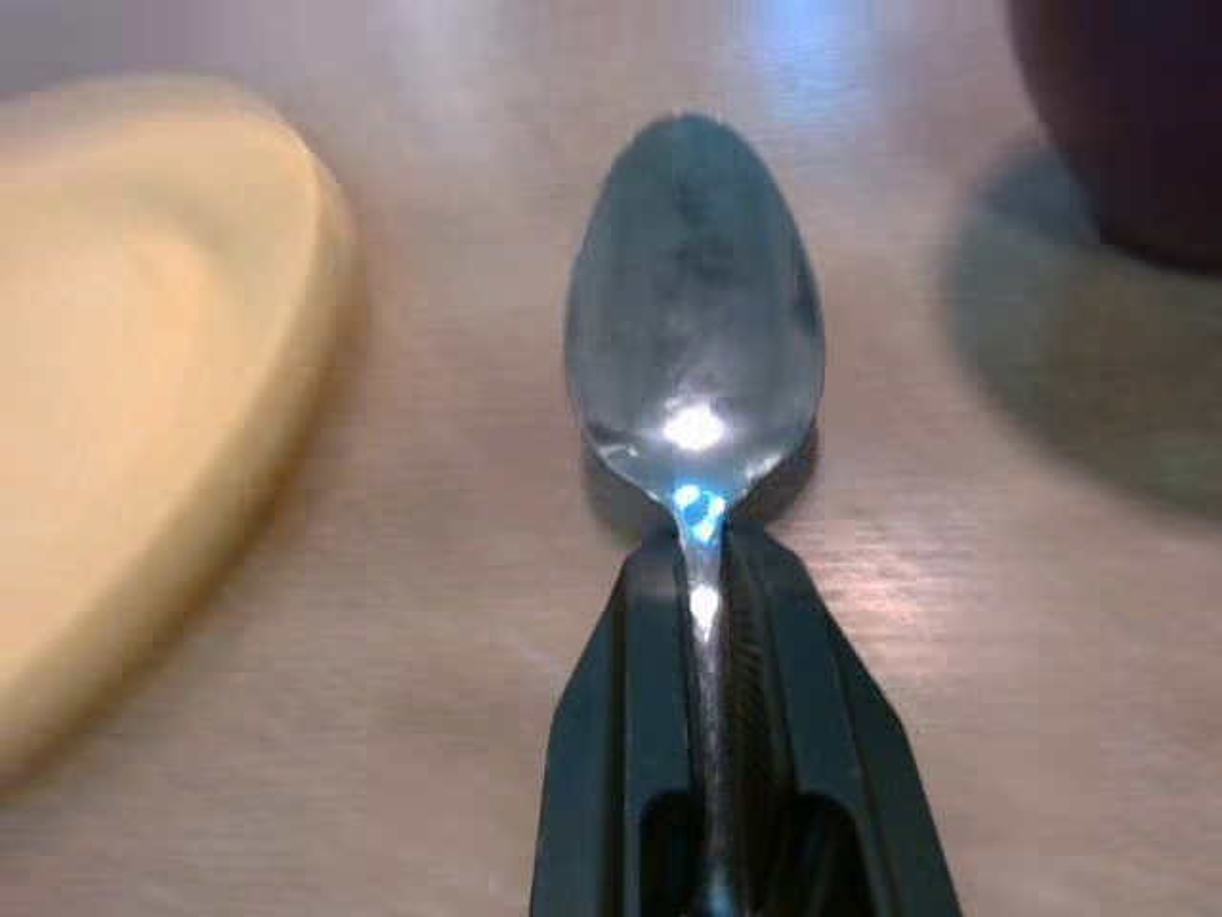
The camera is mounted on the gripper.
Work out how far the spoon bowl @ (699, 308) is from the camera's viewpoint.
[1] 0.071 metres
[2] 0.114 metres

[2] 0.114 metres

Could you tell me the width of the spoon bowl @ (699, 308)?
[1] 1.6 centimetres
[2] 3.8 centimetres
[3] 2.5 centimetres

[2] 3.8 centimetres

